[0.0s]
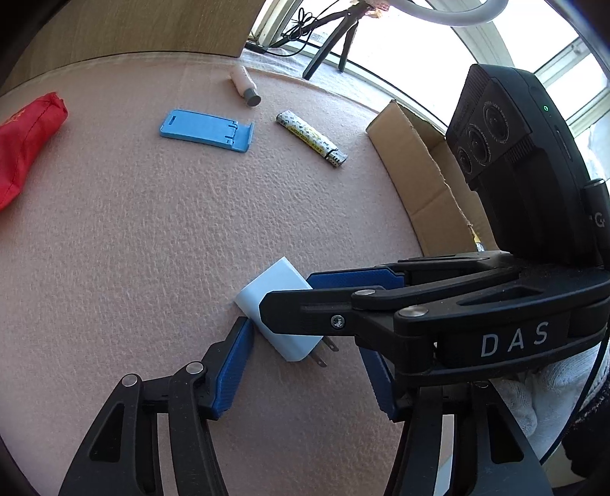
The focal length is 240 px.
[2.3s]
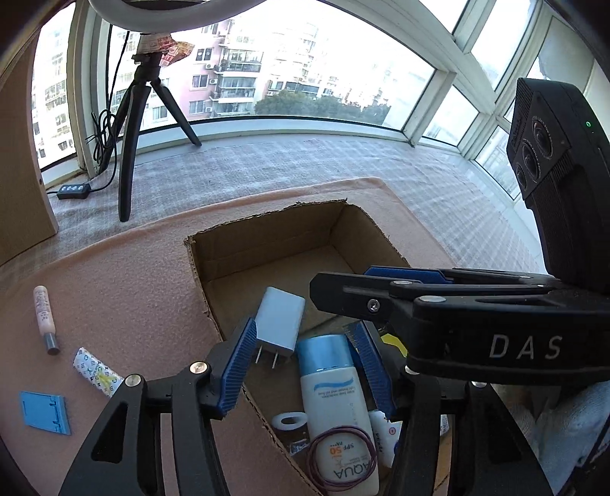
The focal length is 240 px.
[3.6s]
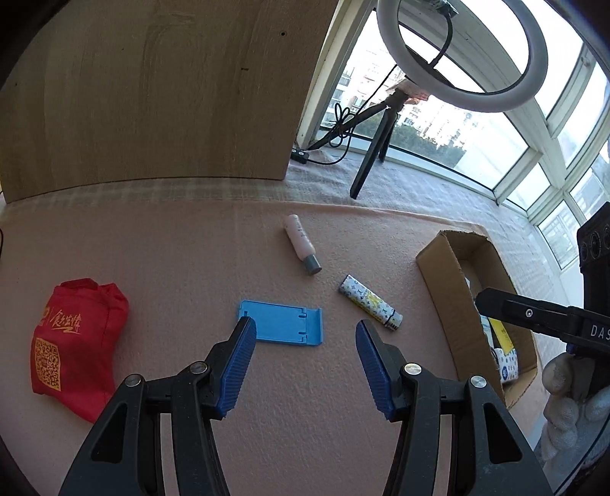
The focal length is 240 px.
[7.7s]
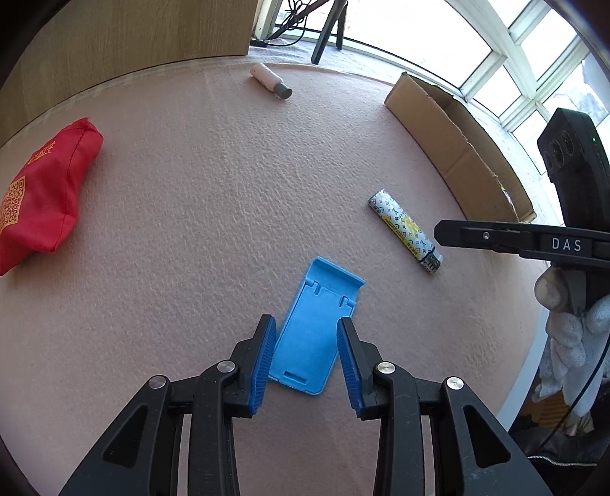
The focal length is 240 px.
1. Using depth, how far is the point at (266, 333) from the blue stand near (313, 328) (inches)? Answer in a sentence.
It comes to 1.4 inches.
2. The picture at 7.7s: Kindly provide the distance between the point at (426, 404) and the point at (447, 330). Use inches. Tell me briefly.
~5.1 inches
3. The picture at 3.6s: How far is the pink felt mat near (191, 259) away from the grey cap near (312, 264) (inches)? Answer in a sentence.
It's about 5.0 inches.
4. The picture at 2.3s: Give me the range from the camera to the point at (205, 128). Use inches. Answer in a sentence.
Its depth is about 14.0 inches.
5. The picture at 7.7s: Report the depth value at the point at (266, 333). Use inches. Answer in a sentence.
The camera is 4.0 inches from the point at (266, 333).
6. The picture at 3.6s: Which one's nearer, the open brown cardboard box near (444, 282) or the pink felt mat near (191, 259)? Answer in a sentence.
I'd say the pink felt mat.
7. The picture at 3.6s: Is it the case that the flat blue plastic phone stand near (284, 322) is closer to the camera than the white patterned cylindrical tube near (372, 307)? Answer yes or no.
Yes.
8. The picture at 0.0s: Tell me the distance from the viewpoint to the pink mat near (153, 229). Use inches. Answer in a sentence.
Its depth is about 4.6 inches.
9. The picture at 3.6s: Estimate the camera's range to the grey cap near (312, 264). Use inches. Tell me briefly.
About 9.6 inches from the camera.
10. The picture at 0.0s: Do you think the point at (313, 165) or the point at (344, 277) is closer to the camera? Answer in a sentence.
The closer one is the point at (344, 277).
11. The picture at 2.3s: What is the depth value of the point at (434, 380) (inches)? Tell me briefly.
Somewhere near 2.6 inches.
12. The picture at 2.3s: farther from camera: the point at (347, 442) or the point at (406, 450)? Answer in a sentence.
The point at (347, 442) is deeper.
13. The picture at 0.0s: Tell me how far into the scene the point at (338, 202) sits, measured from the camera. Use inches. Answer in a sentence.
The camera is 7.9 inches from the point at (338, 202).
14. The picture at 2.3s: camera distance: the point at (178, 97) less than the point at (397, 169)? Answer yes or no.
Yes.
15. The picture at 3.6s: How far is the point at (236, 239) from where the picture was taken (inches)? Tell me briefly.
Roughly 9.8 inches.
